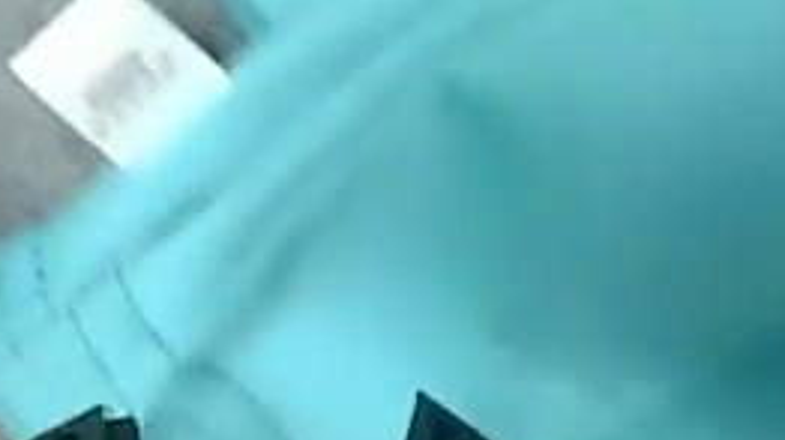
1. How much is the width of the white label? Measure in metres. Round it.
~0.02 meters
